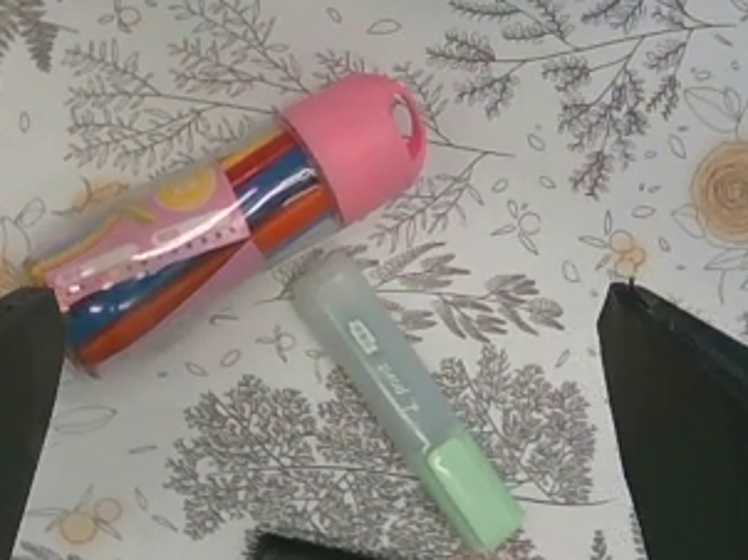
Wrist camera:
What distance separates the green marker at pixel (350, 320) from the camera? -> 32.6cm
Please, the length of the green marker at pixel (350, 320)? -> 11.5cm
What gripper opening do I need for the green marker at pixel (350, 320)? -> 2.3cm
